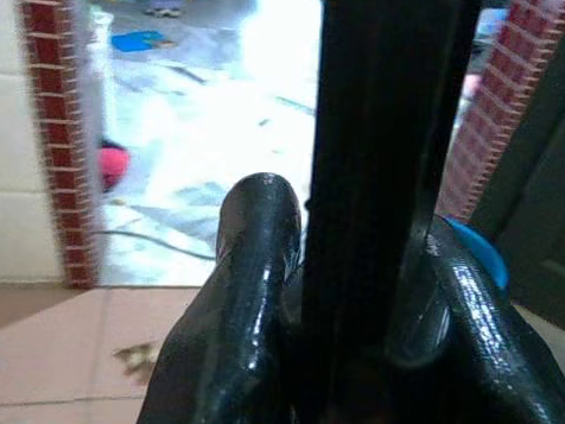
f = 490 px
<question>Does the surface at column 112, row 223 sit beyond the 60 centimeters mark from the camera? Answer yes or no.</question>
<answer>Yes.</answer>
<question>Along the viewing direction, how far away is the surface at column 5, row 81 in centimeters? Round it.</question>
<answer>Depth: 79 centimeters.</answer>
<question>Is the surface at column 512, row 45 or the surface at column 462, row 132 the nearer one?</question>
<answer>The surface at column 512, row 45 is the nearer one.</answer>
<question>I need to know: is the surface at column 486, row 179 nearer the camera than the surface at column 548, row 61 is? Answer yes or no.</question>
<answer>No.</answer>
<question>Looking at this photo, what's the depth of the surface at column 538, row 139 in centimeters? Round it.</question>
<answer>That's 103 centimeters.</answer>
<question>Measure the surface at column 548, row 61 to the surface at column 486, row 179, straight line. I need it in centimeters. Round it.</question>
<answer>I'd say 29 centimeters.</answer>
